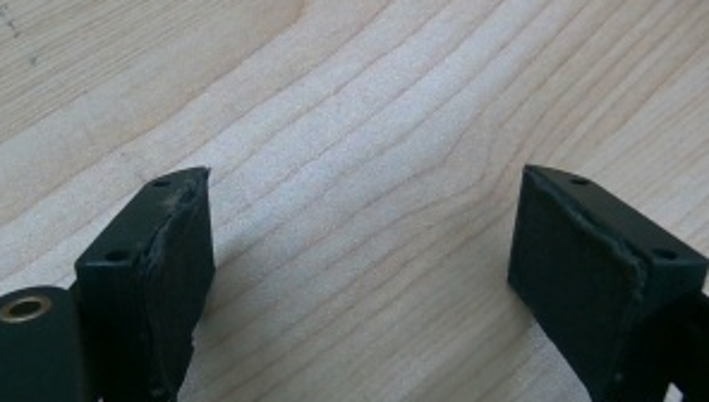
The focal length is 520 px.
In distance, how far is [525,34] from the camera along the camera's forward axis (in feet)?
0.438

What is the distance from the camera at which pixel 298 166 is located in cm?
11.6

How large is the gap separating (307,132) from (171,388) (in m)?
0.068

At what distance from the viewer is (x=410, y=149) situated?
0.388ft

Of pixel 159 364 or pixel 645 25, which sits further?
pixel 645 25

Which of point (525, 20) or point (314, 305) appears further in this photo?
point (525, 20)

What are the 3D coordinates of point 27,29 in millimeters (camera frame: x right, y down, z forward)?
(-84, -44, 131)

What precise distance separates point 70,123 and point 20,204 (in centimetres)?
2.2

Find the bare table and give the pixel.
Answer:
(360, 75)

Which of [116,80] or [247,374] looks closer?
[247,374]

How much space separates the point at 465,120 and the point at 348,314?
2.08 inches

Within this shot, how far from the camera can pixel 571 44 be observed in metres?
0.132

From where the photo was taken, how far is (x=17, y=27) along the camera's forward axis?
0.131 meters

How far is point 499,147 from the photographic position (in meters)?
0.119

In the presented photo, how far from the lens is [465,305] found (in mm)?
104

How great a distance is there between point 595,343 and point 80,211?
10.1 centimetres

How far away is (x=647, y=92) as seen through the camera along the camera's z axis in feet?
0.416

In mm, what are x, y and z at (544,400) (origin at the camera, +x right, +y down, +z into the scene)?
(35, 37, 96)
